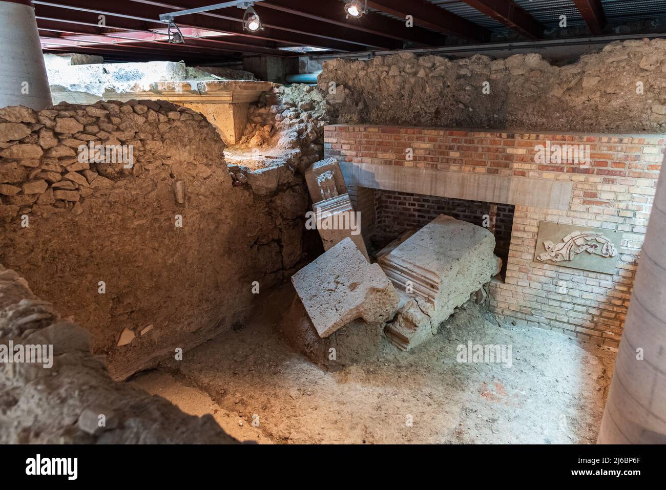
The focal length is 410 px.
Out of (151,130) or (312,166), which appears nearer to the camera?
(151,130)

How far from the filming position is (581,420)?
3.95m

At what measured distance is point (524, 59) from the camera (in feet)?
17.4

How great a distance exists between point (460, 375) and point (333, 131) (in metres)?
3.96

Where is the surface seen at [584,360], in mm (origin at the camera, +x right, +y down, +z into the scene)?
(2968, 1359, 4797)

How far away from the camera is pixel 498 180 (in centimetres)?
517

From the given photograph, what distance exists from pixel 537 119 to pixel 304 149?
3.39 m

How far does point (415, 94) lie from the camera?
245 inches

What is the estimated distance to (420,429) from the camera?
380cm

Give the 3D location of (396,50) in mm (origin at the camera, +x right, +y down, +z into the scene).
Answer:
(1138, -3464, 7262)

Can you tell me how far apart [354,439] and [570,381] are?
255 cm

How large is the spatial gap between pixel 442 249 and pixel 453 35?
3443 mm

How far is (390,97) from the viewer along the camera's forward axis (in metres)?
6.42

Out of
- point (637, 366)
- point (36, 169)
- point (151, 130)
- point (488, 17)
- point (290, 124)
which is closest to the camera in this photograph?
point (637, 366)

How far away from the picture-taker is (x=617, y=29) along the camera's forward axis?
5.59m

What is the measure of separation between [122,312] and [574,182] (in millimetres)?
5359

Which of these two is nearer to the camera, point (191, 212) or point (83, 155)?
point (83, 155)

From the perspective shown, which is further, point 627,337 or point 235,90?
point 235,90

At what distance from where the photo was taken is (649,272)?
2.37 metres

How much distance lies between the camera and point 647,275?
2377 millimetres

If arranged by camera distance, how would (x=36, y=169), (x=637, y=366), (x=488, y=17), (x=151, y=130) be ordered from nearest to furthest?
(x=637, y=366)
(x=36, y=169)
(x=151, y=130)
(x=488, y=17)

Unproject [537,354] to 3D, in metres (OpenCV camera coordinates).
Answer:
(2.46, 1.31, 4.90)

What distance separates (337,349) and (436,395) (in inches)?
45.7
